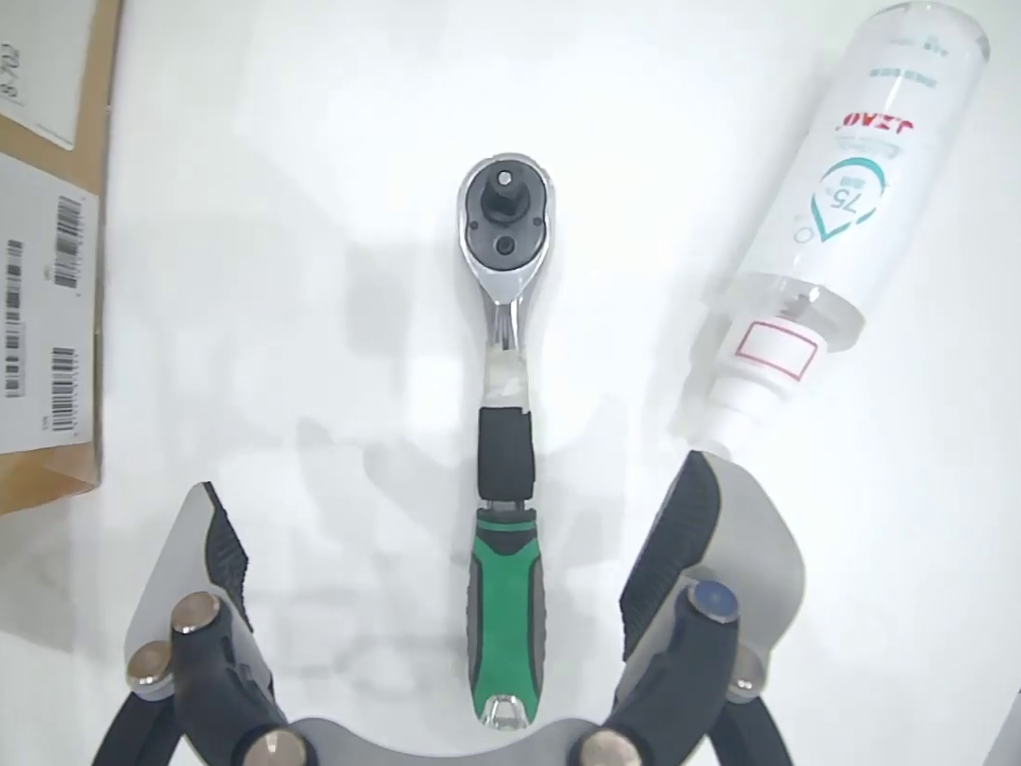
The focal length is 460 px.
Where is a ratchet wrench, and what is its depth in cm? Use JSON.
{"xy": [503, 449], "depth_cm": 15.6}
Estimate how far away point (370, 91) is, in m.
0.17
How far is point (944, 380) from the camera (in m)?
0.16
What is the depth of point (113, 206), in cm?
18.2
